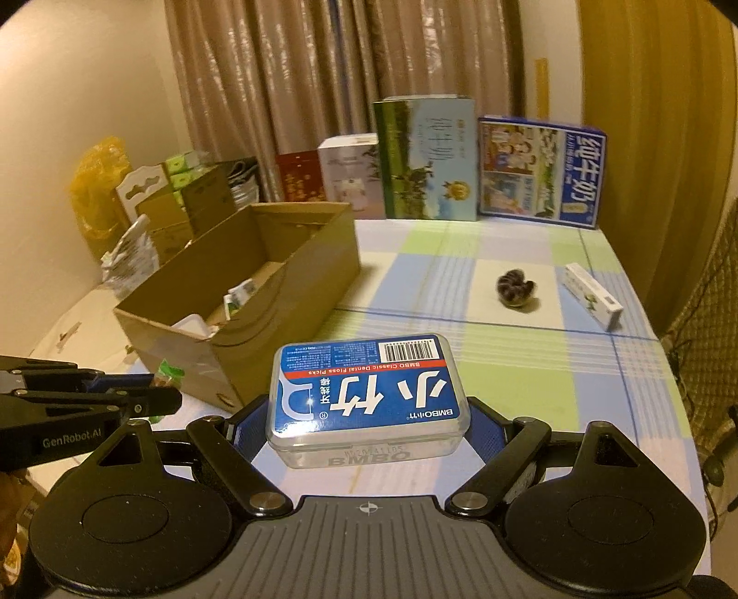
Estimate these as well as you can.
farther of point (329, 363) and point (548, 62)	point (548, 62)
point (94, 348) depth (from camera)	1.006 m
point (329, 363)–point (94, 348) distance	1.342 m
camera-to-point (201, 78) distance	1.480 m
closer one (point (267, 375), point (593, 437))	point (593, 437)
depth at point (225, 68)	1.411 m
